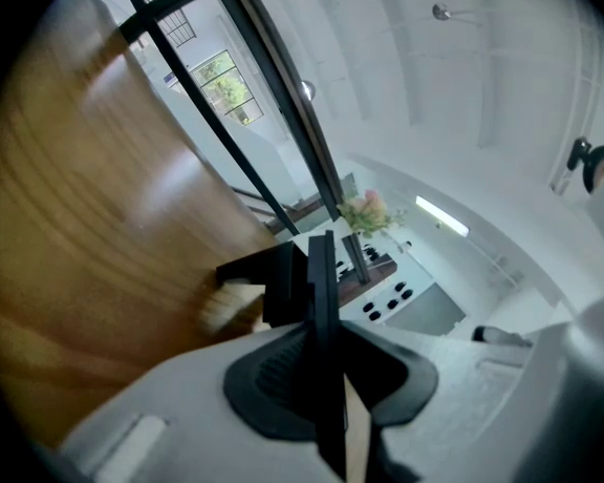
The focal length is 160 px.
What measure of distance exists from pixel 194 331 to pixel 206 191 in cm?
19.6

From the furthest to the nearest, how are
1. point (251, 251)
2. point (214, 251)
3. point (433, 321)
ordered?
point (433, 321)
point (251, 251)
point (214, 251)

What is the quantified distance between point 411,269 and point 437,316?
3.849 ft

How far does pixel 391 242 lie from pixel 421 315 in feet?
6.090

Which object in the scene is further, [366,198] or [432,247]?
[432,247]

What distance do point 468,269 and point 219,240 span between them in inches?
165.90

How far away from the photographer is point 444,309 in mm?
2335

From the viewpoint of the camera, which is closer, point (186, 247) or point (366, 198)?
point (186, 247)

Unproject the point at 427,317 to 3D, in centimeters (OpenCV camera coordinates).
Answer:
(250.7, 155.9, 245.0)

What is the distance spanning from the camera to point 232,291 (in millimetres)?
160

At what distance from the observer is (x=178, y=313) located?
9.0 cm

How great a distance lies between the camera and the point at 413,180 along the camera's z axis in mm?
1734

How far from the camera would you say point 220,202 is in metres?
0.249

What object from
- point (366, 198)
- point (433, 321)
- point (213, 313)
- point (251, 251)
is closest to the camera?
point (213, 313)

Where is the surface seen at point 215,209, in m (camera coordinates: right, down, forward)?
(-0.128, -0.047, 0.221)

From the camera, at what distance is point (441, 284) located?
2.522 metres

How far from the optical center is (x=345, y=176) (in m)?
3.666

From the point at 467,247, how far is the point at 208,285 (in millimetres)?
4419

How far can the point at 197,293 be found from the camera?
0.117 meters

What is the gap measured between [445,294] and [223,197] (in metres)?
3.961

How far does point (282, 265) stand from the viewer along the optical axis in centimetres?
12.7

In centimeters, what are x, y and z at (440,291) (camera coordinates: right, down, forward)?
(289.0, 105.3, 252.0)

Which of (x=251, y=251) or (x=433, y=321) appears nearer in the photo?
(x=251, y=251)
